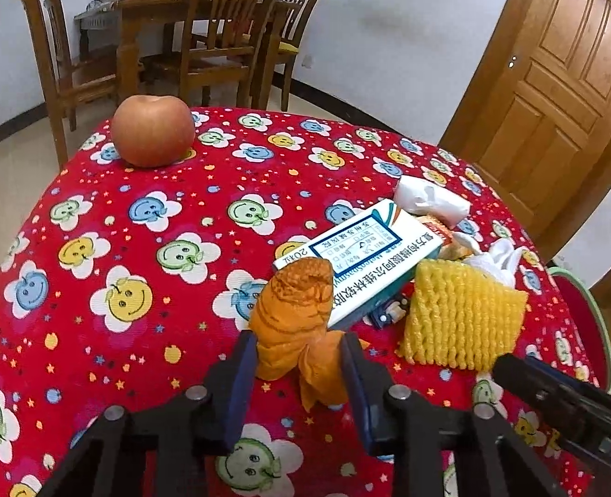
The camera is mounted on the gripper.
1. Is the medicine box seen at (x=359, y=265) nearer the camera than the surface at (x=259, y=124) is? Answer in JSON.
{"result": true}
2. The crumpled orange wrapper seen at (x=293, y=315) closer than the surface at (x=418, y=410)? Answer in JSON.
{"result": false}
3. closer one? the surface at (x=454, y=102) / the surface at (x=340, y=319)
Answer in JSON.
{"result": "surface at (x=340, y=319)"}
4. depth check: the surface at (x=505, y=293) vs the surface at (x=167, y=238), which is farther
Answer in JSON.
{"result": "surface at (x=167, y=238)"}
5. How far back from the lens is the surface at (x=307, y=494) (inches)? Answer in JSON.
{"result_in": 3.6}
